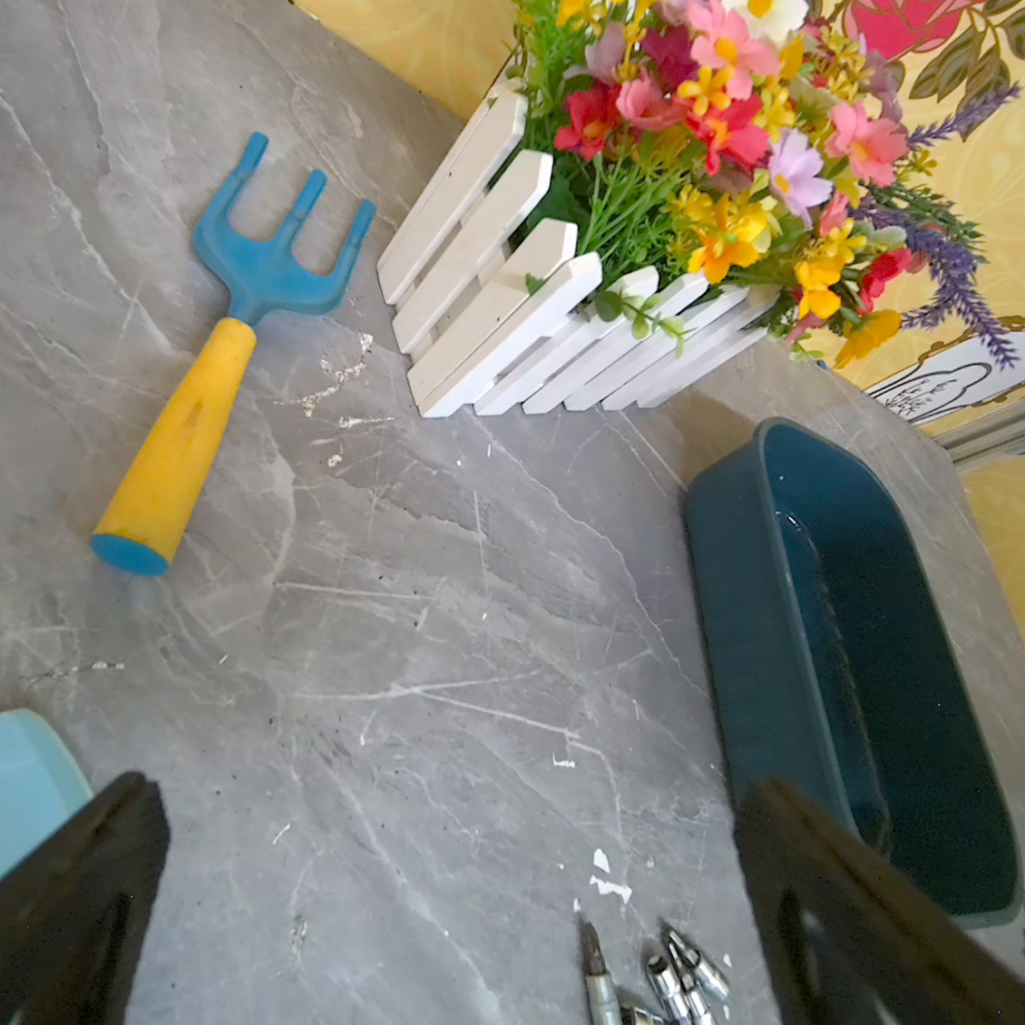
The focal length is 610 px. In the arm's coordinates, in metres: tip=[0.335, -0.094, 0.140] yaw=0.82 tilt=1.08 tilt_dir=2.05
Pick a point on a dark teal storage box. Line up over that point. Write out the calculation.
Dark teal storage box: at (845, 713)
Going straight down, the gripper lands at: (222, 820)
Offset right in the picture ~ 0.391 m
Offset up in the picture ~ 0.059 m
Picture right, in the arm's axes = (cos(yaw), sin(yaw)) = (cos(0.82), sin(0.82)) = (0.682, 0.731)
Picture up, in the arm's axes = (-sin(yaw), cos(yaw)) = (-0.731, 0.682)
Move = offset right * picture right + offset up * picture up = 0.391 * (0.682, 0.731) + 0.059 * (-0.731, 0.682) = (0.224, 0.326) m
New position = tip + move = (0.335, -0.094) + (0.224, 0.326) = (0.559, 0.232) m
Distance to move = sqrt(0.224**2 + 0.326**2) = 0.396 m
Lined up before the move (within 0.02 m)? 0.396 >= 0.02, so no
